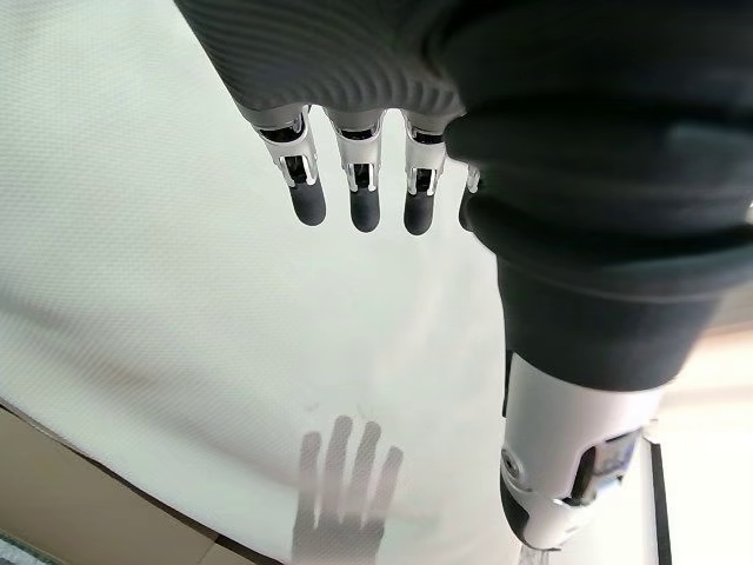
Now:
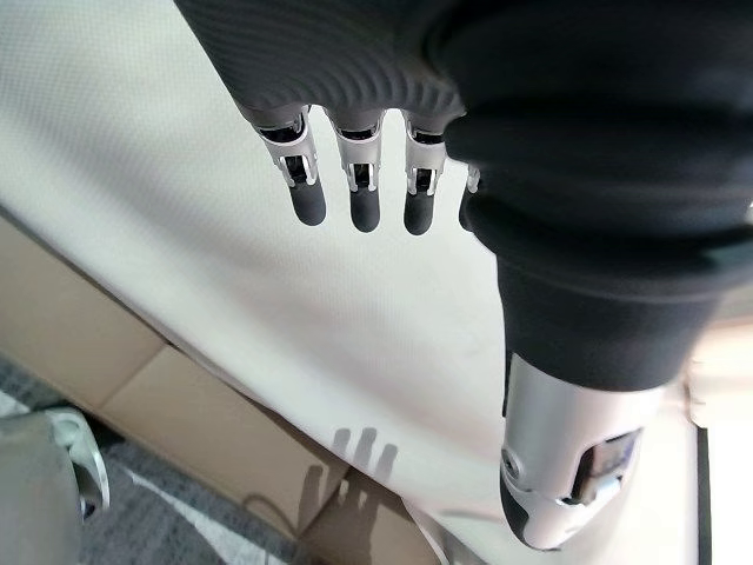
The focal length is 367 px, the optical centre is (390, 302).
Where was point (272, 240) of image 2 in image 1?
[50, 303]
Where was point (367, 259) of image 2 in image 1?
[170, 320]
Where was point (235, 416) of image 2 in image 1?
[51, 492]
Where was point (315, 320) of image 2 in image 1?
[120, 387]
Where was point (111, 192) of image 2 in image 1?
out of view
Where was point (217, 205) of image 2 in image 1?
out of view
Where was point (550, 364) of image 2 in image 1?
on the gripper
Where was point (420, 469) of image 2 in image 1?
[268, 539]
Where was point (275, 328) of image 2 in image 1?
[78, 396]
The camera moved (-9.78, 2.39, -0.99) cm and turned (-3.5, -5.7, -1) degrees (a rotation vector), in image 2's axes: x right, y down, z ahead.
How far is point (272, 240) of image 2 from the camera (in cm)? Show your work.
Match in image 1: (50, 303)
Lens distortion: small
Without the rotation = (50, 303) rotated by (3.5, 5.7, 1) degrees = (112, 276)
Parallax in x = 112 − 272 = -160 px
Pixels from centre = 112 − 390 = -278 px
Depth = (focal length × move right − pixels from centre × move ahead) / parallax = (367 × (-9.78) − (-278) × (-0.99)) / (-160) = (-3589.26 − 275.22) / (-160) = -3864.48 / (-160) = 24.2 cm
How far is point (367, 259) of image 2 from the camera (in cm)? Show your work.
Match in image 1: (170, 320)
Lens distortion: small
Without the rotation = (170, 320) rotated by (3.5, 5.7, 1) degrees = (217, 294)
Parallax in x = 217 − 367 = -150 px
Pixels from centre = 217 − 390 = -173 px
Depth = (focal length × move right − pixels from centre × move ahead) / parallax = (367 × (-9.78) − (-173) × (-0.99)) / (-150) = (-3589.26 − 171.27) / (-150) = -3760.53 / (-150) = 25.1 cm
